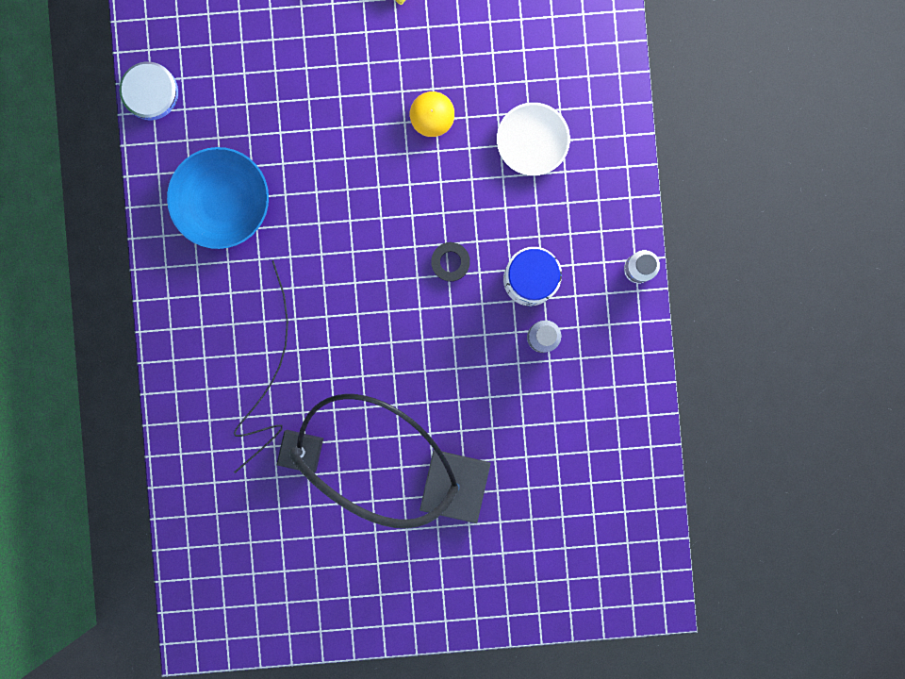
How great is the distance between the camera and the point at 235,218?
2618 mm

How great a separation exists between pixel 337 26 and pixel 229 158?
0.865ft

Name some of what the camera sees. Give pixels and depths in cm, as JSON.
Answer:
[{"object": "bottle", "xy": [641, 267], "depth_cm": 251.0}]

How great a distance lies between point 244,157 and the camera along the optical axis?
2577 mm

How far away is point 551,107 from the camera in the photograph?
2.592 m

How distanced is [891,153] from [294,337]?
138.3 cm

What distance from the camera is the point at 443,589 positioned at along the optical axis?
2612 mm

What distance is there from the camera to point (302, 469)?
2.371 metres

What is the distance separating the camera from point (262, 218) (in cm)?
257.1

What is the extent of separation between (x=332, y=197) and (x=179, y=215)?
23.3 centimetres

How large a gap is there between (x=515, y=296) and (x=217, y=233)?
473 millimetres

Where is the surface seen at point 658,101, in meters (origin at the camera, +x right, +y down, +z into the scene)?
(0.406, -0.469, 3.370)

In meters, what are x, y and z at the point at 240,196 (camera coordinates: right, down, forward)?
(-0.324, -0.219, 2.619)

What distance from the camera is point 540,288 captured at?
8.122ft

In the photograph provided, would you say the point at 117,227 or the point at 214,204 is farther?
the point at 117,227

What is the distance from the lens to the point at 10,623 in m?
2.733

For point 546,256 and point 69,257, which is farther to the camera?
point 69,257
